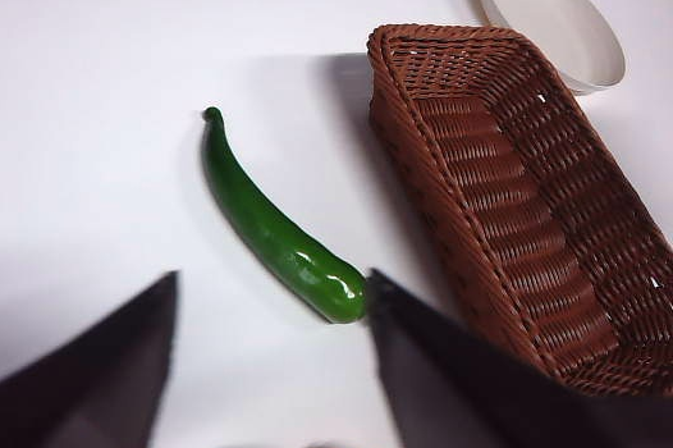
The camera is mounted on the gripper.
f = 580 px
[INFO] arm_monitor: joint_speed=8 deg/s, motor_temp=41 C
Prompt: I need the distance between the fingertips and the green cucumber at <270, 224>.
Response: Around 7.7 in to the green cucumber at <270, 224>.

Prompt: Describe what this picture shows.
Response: A long, curved, shiny green vegetable lies on a white surface beside a reddish-brown woven basket, with part of a pale dish behind it and two dark gripper fingers in the foreground.

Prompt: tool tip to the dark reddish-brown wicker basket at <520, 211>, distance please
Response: My estimate: 14.4 in.

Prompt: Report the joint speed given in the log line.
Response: The joint speed is 8 deg/s.

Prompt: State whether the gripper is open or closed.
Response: The gripper is open.

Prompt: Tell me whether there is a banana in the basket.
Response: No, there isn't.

